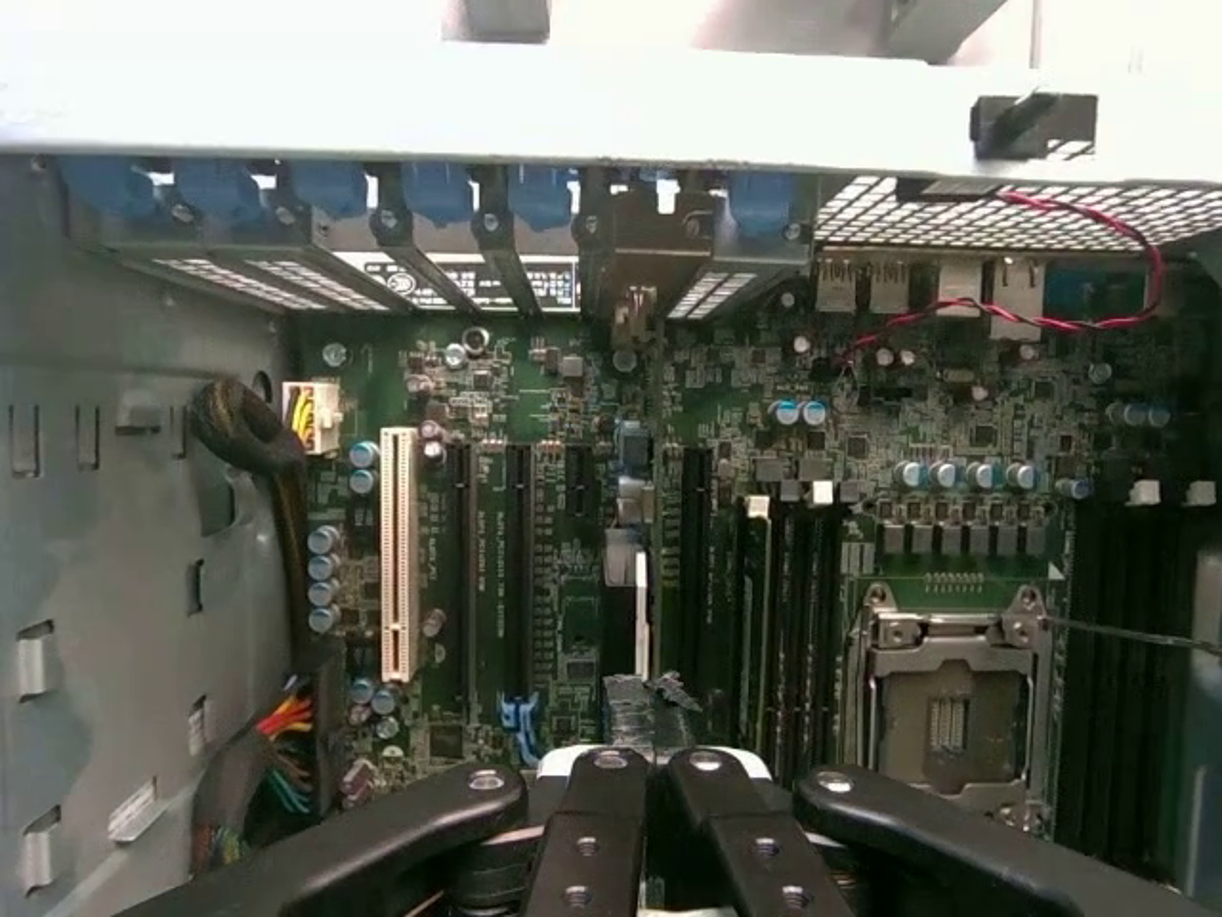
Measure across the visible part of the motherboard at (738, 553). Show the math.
Real size: about 27.2 cm
Edge pixels: (310, 543), (1074, 562)
Size in the image = sqrt((1074 - 310)^2 + (562 - 543)^2) = 764 px
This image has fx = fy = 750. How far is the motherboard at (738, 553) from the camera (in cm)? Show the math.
Depth = focal length * real size / size in the image = 750 * 27.2 / 764 = 26.7 cm
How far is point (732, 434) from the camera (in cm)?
26.5
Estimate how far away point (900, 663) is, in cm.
26.6
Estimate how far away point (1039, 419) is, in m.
0.268
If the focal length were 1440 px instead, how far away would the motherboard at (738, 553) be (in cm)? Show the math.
Depth = focal length * real size / size in the image = 1440 * 27.2 / 764 = 51.3 cm
